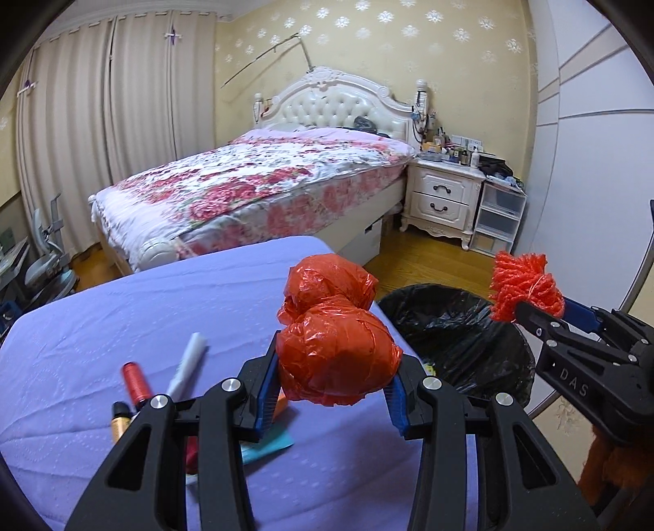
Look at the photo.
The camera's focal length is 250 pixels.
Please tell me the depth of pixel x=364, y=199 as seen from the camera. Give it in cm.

116.5 cm

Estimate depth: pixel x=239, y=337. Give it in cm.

23.2 cm

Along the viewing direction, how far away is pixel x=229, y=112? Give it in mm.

2560 mm

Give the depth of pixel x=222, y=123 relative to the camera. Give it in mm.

2590 mm

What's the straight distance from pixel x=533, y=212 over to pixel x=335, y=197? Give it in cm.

114.8 cm

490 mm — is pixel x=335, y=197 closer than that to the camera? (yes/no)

no

